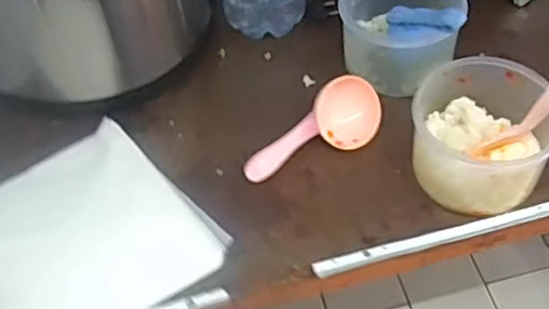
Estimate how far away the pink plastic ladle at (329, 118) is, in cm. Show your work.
Edge pixels: (254, 184), (363, 78)
Real span ≈ 20.1 cm
Span in the image = √((363 − 254)² + (184 − 78)²) = 152 px
Focal length ≈ 640 px
Distance from the camera = focal length × real span / span in the image = 640 × 20.1 / 152 = 84.6 cm
